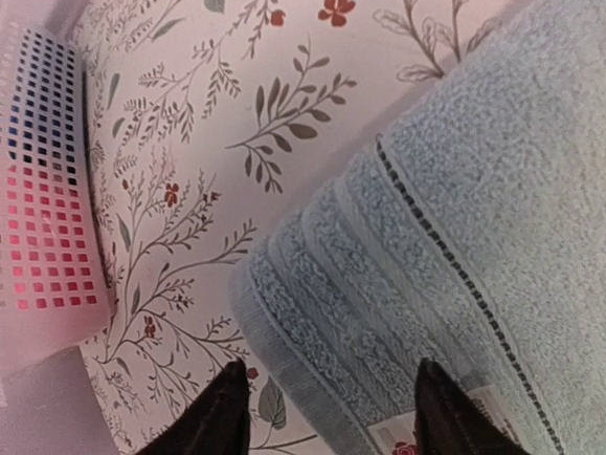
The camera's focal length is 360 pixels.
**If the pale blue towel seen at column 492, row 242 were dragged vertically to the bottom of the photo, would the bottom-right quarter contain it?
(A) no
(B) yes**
(B)

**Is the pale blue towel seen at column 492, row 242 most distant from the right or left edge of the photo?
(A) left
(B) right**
(A)

